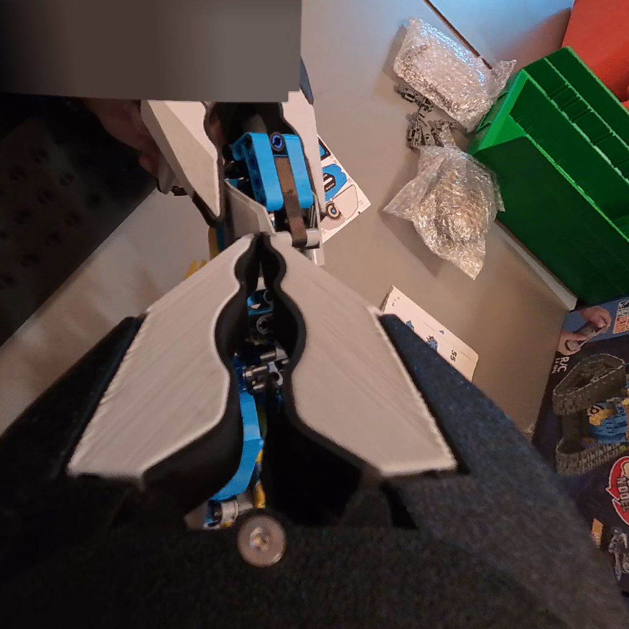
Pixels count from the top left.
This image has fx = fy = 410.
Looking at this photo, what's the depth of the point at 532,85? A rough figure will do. about 581 mm
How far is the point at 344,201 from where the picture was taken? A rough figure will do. about 442 mm
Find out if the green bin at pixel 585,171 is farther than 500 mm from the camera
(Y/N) Y
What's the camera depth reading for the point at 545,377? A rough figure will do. about 534 mm
